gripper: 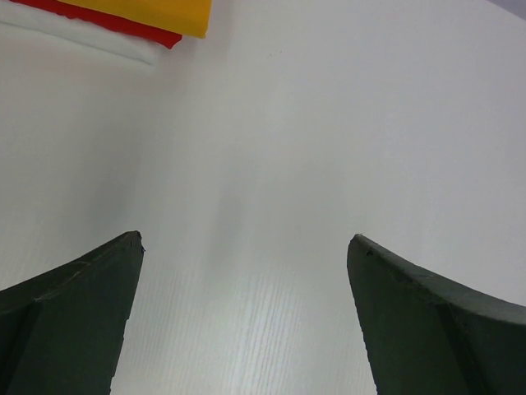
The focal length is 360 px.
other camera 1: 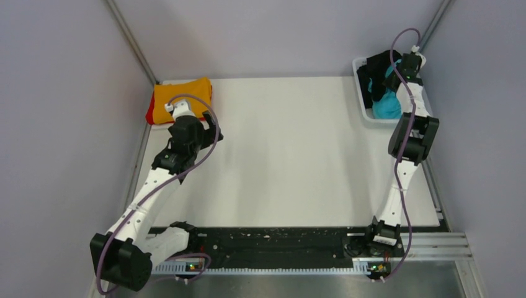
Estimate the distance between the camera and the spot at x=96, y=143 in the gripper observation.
30.9 centimetres.
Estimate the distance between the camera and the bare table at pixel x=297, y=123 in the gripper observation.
38.4 centimetres.
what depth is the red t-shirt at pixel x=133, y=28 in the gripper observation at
29.2 centimetres.
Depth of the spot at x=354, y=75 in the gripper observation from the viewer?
41.9 centimetres.
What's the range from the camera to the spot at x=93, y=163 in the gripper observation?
30.6 centimetres.
